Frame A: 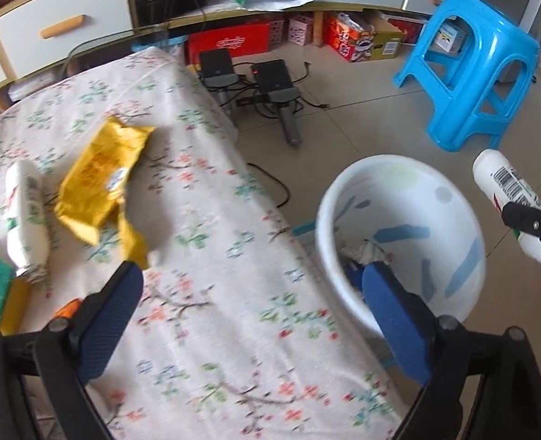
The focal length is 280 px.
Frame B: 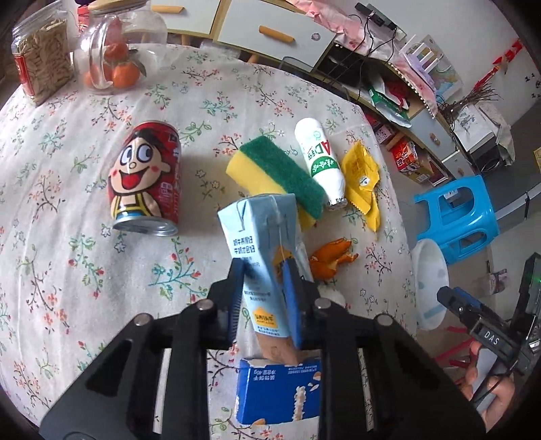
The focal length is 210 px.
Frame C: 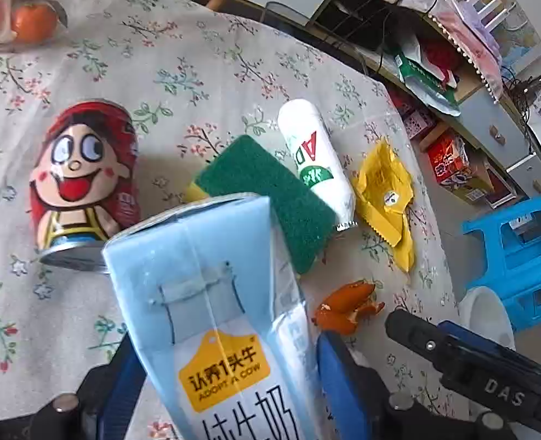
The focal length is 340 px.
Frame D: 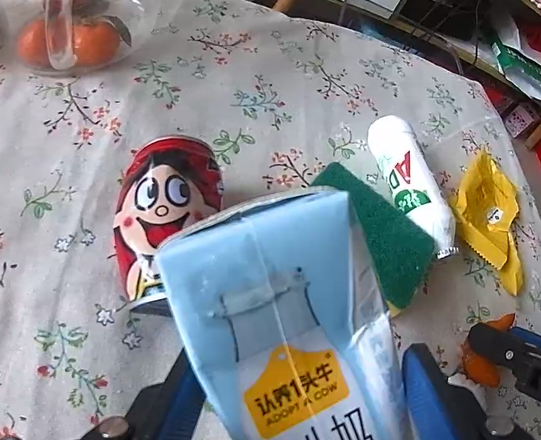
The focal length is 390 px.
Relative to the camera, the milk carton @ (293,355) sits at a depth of 8.9 cm.
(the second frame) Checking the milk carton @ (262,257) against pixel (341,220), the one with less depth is the milk carton @ (262,257).
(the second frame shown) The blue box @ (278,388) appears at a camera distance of 11.6 cm.
